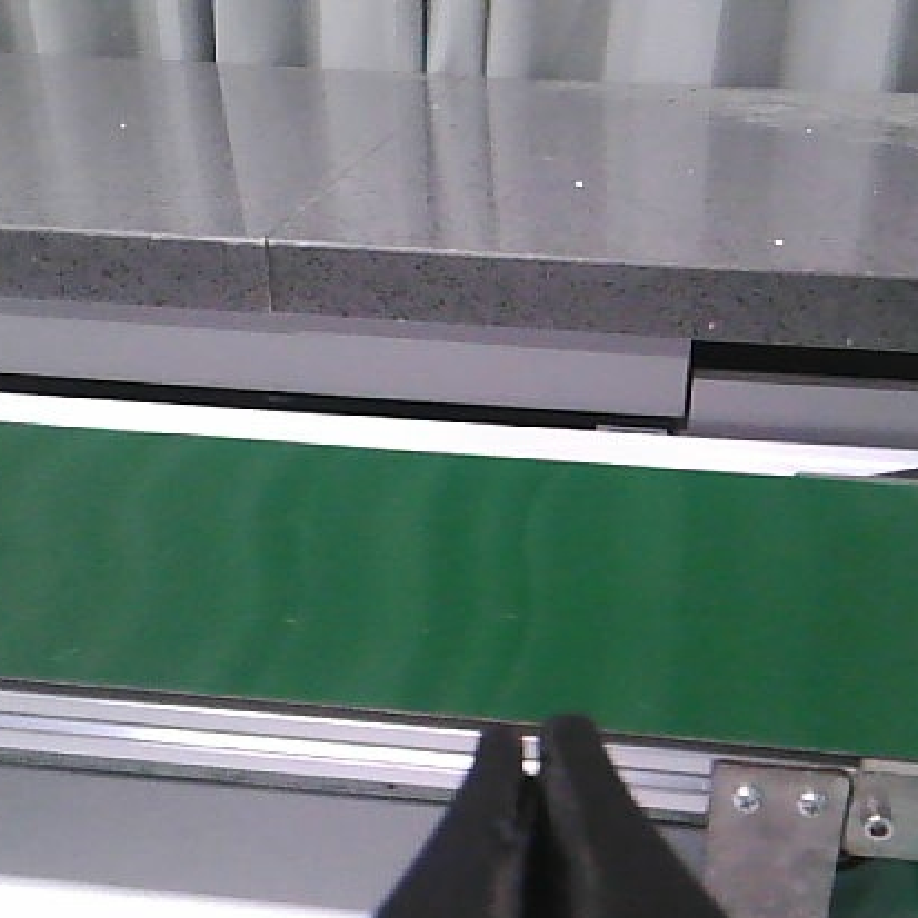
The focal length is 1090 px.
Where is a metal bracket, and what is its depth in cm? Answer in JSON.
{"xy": [781, 854], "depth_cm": 28.1}
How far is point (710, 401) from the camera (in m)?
0.598
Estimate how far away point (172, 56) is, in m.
1.116
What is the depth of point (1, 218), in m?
0.578
